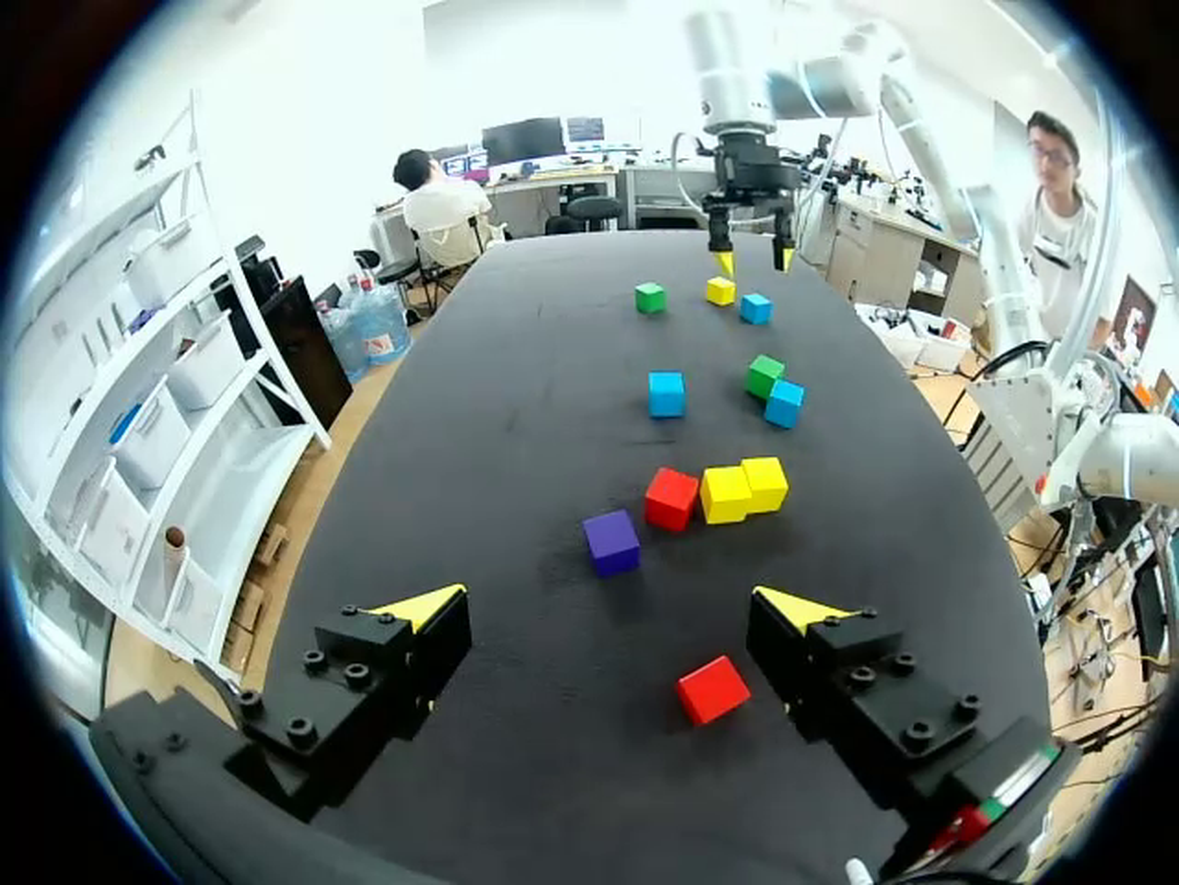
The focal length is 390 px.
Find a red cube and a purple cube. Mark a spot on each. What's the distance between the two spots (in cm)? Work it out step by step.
Red cube: at (673, 489), depth ≈ 27.0 cm
Purple cube: at (612, 535), depth ≈ 24.8 cm
Difference across the image ≈ 5.1 cm
Depth difference = 27.0 - 24.8 = 2.2 cm
Total distance = √(difference across the image² + depth difference²) = √(5.1² + 2.2²) = 5.6 cm
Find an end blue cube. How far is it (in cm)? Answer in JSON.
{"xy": [756, 305], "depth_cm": 45.8}
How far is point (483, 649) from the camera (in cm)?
22.3
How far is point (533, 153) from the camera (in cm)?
220.8
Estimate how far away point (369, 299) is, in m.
1.68
